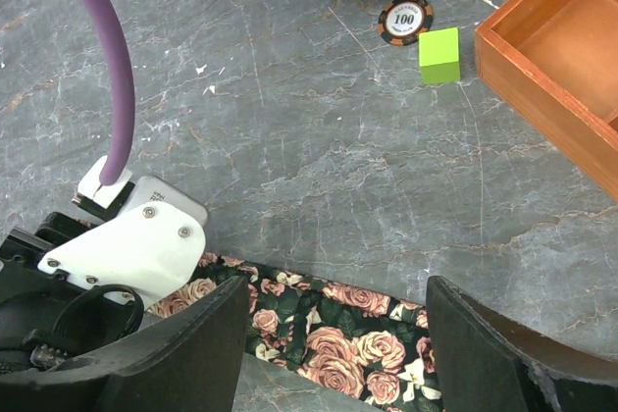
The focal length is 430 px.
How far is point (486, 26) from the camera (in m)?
0.24
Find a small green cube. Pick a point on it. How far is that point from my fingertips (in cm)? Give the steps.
Where the fingertips would meet: at (336, 284), depth ≈ 15.0 cm
Small green cube: at (437, 41), depth ≈ 27.2 cm
Forward = object depth - fingertip depth = 27.2 - 15.0 = 12.2 cm
Right of the fingertips ≈ 6.3 cm
Down from the fingertips ≈ -14.3 cm
Distance = √(forward² + right² + down²) = √(12.2² + 6.3² + (-14.3)²) = 19.8 cm
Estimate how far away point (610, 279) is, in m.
0.24
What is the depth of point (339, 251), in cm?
29.3
